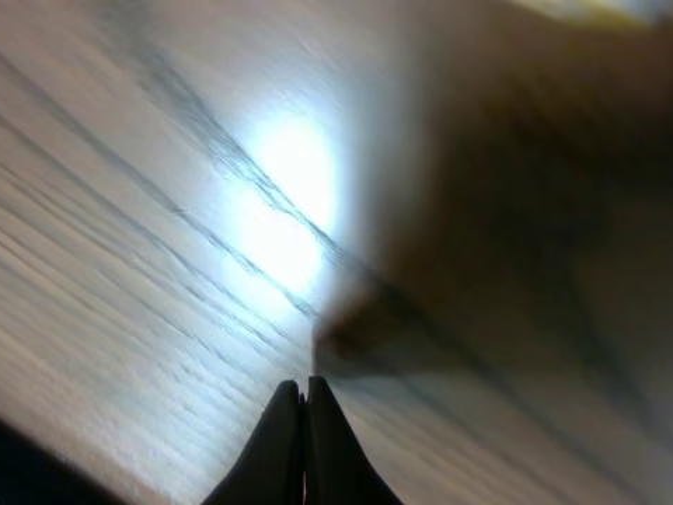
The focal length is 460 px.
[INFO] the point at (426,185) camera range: 7.9cm.
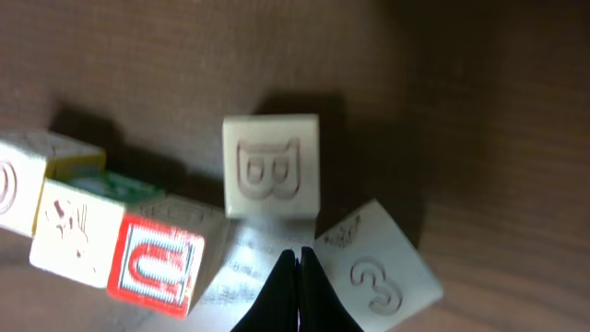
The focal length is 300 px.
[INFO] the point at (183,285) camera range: 9.8cm.
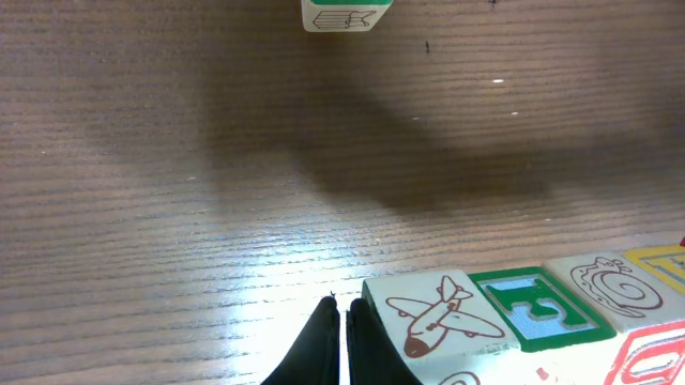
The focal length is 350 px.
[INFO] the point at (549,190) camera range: 17.8cm.
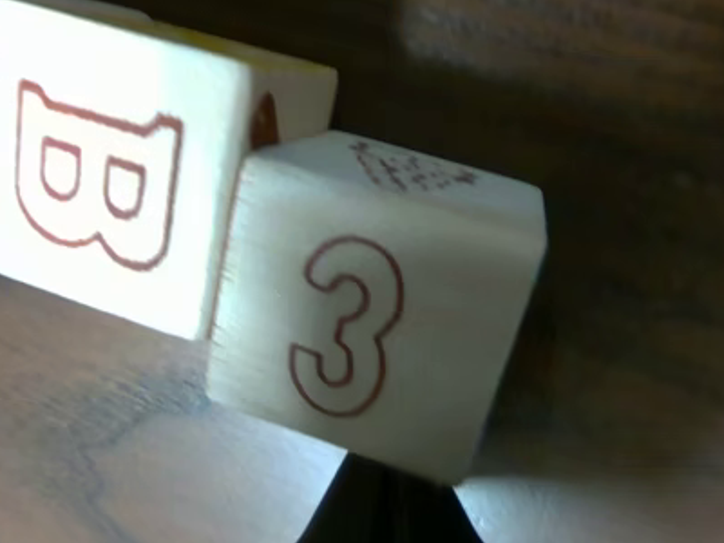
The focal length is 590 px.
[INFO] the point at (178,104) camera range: 5.8cm.
